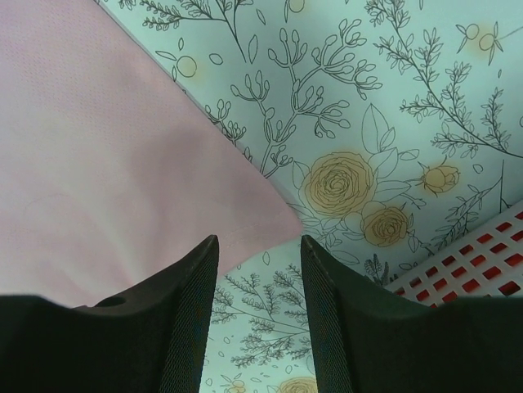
- fingertips—the pink cloth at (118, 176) distance, in centimetres?
- About 8.2 cm.
